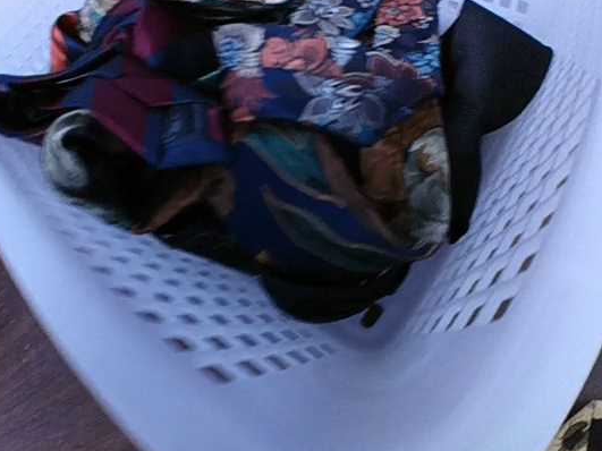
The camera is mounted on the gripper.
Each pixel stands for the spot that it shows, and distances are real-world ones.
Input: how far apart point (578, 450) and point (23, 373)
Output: Somewhere around 29.8 centimetres.
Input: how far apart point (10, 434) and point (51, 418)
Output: Somewhere around 4.6 centimetres.
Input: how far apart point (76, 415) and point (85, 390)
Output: Somewhere around 1.6 centimetres.
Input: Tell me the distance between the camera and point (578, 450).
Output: Close to 10.6 centimetres.
